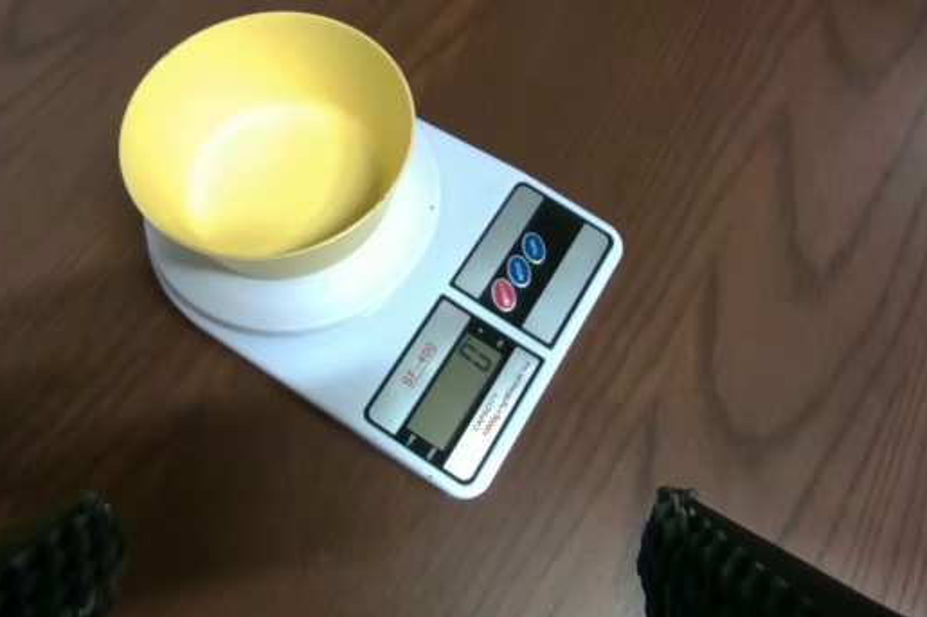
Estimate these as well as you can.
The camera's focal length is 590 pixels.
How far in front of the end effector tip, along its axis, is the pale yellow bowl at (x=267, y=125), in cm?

22.0 cm

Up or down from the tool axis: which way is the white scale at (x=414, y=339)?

down

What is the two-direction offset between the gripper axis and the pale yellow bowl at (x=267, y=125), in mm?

left: 56 mm, up: 35 mm

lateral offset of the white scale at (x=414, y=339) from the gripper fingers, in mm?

right: 13 mm

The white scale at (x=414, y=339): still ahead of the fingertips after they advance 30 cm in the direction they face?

no

